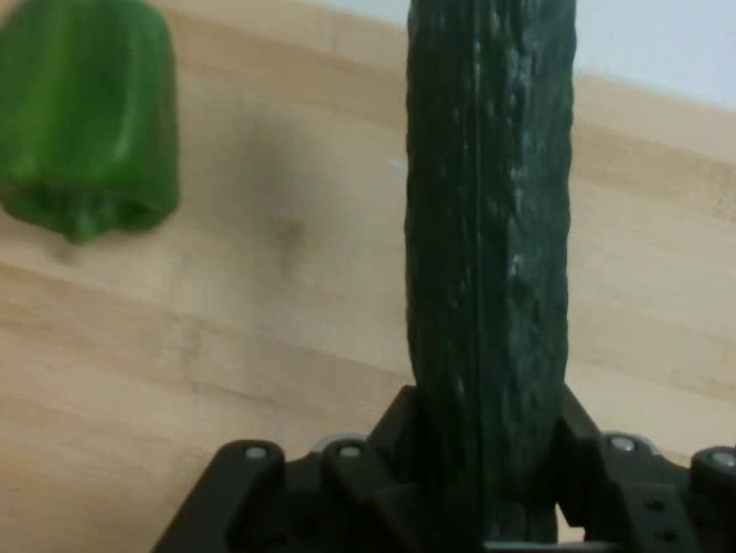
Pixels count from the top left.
Operator: Is pixel (534,303) nearer the camera than pixel (27,37), or is it the reverse?
(1) pixel (534,303) (2) pixel (27,37)
Robot: (1)
Operator: The cucumber near (491,254) vs pixel (648,37): is the first one farther from the camera?
(1) No (2) Yes
Robot: (1)
Operator: How far away does pixel (563,431) sit from the point where this was shot?
(1) 8.2 cm (2) 15.2 cm (3) 4.4 cm
Robot: (2)
Operator: Give me the depth of pixel (269,345).
(1) 30.3 cm (2) 4.3 cm (3) 8.2 cm (4) 15.8 cm
Robot: (1)
Operator: Please report the distance between the lens and pixel (144,309).
(1) 55.6 cm (2) 16.6 cm (3) 30.3 cm (4) 9.1 cm
Robot: (3)
Operator: What's the straight distance from the cucumber near (491,254) over to pixel (648,37)?
(1) 42.5 cm (2) 78.5 cm (3) 145.0 cm (4) 23.0 cm
Robot: (4)
Operator: Looking at this photo, what's the depth of pixel (726,158)?
(1) 32.4 cm (2) 23.1 cm
Robot: (1)
